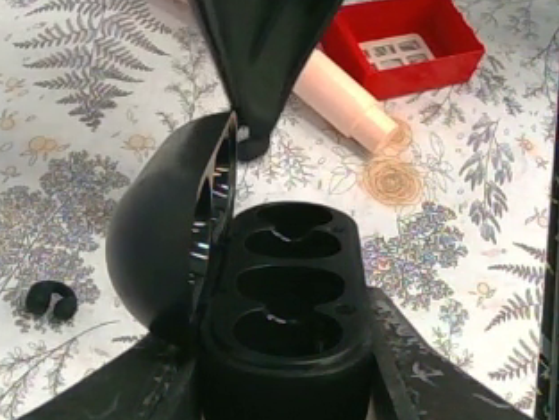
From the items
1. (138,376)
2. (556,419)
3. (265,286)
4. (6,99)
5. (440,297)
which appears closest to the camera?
(138,376)

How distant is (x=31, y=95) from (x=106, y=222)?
107 millimetres

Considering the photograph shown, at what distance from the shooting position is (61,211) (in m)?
0.450

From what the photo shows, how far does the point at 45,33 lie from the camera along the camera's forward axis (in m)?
0.524

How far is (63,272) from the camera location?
428 millimetres

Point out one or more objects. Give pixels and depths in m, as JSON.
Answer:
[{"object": "charging case", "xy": [284, 308], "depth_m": 0.119}]

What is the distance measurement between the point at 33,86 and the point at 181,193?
1.378 ft

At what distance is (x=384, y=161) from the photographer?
510 mm

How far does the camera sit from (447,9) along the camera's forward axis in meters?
0.561

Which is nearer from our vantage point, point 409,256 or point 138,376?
point 138,376

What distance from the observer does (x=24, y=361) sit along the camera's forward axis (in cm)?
39.8

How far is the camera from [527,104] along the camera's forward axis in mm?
563

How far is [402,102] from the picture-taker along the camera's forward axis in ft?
1.777

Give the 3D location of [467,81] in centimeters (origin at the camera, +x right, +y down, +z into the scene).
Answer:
(13.9, -9.5, 56.4)

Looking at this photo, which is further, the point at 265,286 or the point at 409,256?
the point at 409,256

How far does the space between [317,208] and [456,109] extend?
428mm

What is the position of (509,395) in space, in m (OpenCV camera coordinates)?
(0.130, 0.105, 0.430)

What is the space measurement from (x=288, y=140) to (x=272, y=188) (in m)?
0.040
